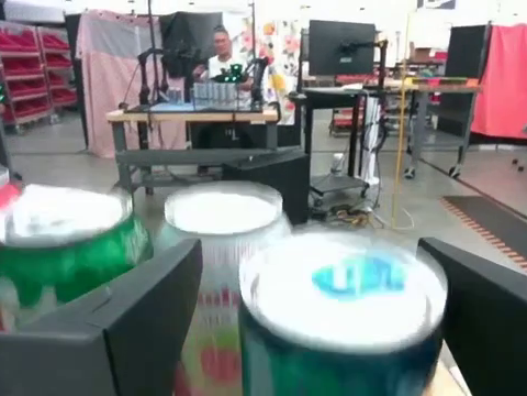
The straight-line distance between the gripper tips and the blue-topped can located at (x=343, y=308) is 0.03 metres.
